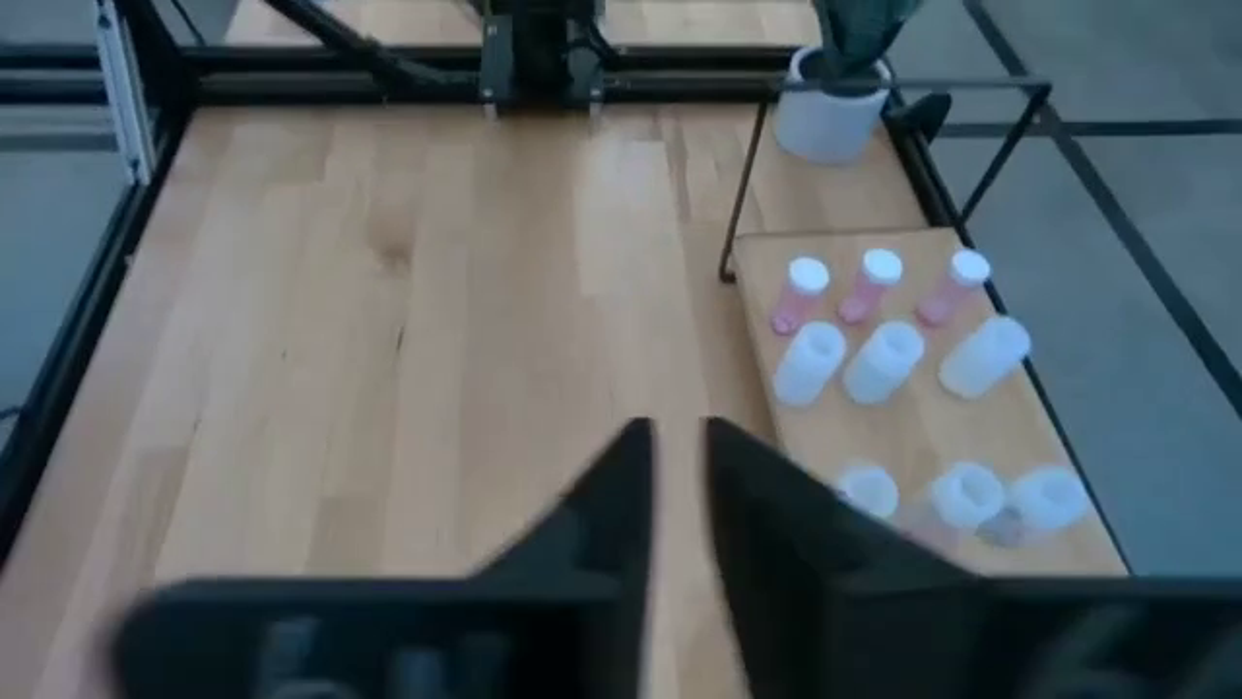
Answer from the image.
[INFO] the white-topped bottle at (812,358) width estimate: 3.2 cm
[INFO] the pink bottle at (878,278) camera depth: 43.0 cm
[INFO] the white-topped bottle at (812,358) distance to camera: 39.4 cm
